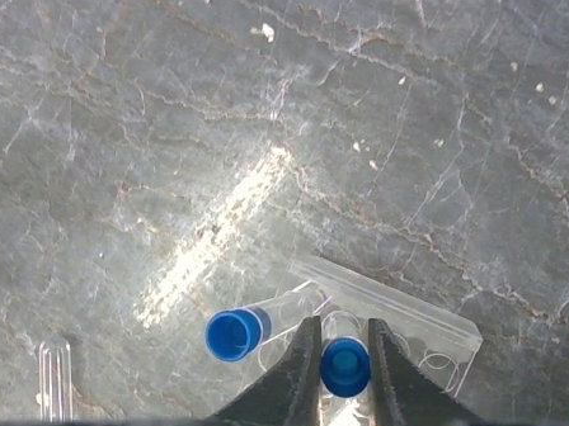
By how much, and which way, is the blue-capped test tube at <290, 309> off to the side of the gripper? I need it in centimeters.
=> About 2.6 cm left.
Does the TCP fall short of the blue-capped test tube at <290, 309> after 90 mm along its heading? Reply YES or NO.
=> NO
